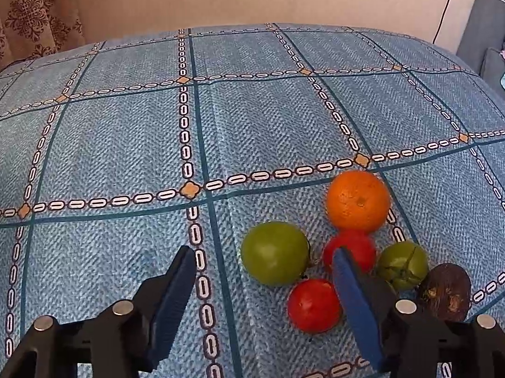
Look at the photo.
Would a hand coming straight in from the left edge of the frame pass the green tomato at column 274, row 249's horizontal position before reaching the orange at column 357, row 203's?
Yes
Sorting by position in the frame with the highest in the image listed first, which of the orange at column 357, row 203 or the dark wrinkled fruit at column 445, row 289 comes first?
The orange
Sorting the dark wrinkled fruit at column 445, row 289 and the green tomato at column 274, row 249 by pixel x in descending order, which comes first, the dark wrinkled fruit at column 445, row 289 or the green tomato at column 274, row 249?
The dark wrinkled fruit
If the camera had to dodge the orange at column 357, row 203, which way should it dodge, right or left?
Left
